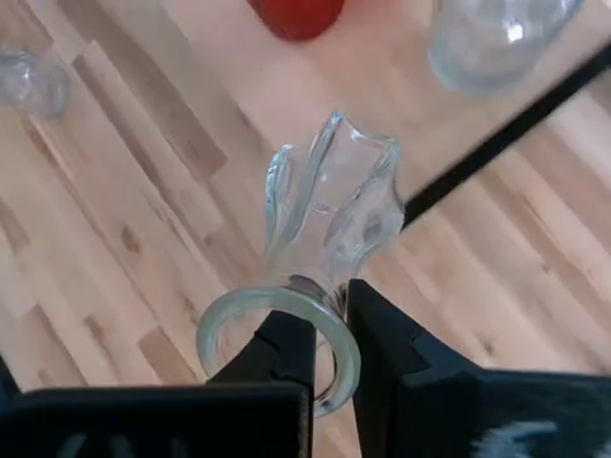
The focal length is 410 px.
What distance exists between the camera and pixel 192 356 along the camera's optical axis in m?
0.457

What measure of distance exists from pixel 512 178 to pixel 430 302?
0.445 feet

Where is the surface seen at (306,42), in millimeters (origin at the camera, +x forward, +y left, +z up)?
(276, 0, 124)

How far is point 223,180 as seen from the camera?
0.448 meters

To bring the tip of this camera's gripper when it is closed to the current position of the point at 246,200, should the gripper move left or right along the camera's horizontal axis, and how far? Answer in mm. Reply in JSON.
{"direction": "left", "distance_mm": 70}

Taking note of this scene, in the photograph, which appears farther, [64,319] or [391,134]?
[64,319]

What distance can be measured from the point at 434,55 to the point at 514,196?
192 mm

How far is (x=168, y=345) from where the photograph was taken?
1.521 ft

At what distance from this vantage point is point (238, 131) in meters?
0.443

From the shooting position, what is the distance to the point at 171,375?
1.519 ft

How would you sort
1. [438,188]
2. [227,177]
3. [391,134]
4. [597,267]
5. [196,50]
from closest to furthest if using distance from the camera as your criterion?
[438,188]
[391,134]
[196,50]
[597,267]
[227,177]

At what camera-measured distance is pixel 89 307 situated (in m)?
0.488

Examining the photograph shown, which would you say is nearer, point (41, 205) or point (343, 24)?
point (343, 24)

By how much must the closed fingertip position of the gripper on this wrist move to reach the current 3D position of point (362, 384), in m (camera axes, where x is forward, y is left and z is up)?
(-0.033, -0.004, -0.010)

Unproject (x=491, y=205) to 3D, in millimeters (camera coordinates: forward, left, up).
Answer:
(387, -171, 22)

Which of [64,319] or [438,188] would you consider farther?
[64,319]

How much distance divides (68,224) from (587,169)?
1.820ft

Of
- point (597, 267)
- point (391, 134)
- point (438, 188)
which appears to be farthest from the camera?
point (597, 267)

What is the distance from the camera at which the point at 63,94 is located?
495 millimetres

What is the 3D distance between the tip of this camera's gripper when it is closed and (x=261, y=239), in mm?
332

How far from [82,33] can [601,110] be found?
55.9cm

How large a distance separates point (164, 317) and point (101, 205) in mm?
155

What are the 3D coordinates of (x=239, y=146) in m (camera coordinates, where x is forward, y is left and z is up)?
(0.443, 0.071, 0.088)

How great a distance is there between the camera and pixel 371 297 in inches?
3.74

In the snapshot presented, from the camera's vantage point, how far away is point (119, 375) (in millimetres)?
479

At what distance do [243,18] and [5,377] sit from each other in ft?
1.772

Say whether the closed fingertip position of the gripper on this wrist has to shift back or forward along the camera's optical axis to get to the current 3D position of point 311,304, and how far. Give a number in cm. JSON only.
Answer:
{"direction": "back", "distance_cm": 2.0}
